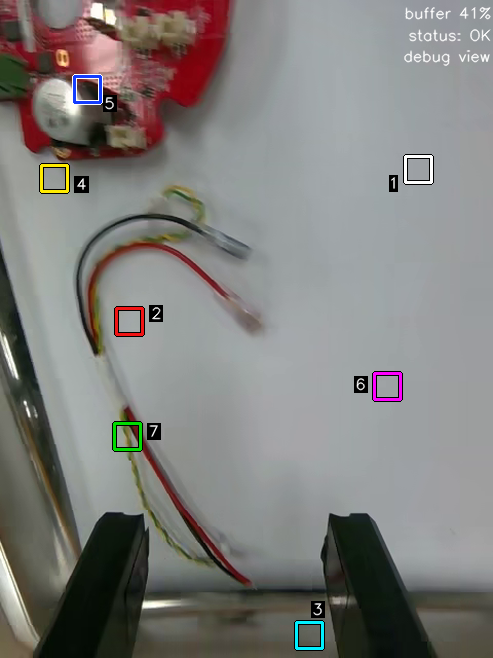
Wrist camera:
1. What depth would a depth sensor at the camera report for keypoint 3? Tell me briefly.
Somewhere near 17.6 centimetres.
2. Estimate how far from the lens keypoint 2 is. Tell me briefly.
Around 15.4 centimetres.
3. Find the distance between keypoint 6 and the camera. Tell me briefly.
Roughly 15.6 centimetres.
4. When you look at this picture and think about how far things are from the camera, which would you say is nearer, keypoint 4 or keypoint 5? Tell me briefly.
Keypoint 5 is closer to the camera.
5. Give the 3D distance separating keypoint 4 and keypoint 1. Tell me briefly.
12.3 centimetres
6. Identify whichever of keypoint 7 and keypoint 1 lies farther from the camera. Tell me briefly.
Keypoint 7 is the farther one.
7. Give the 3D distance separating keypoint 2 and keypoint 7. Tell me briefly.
It's about 5.1 centimetres.
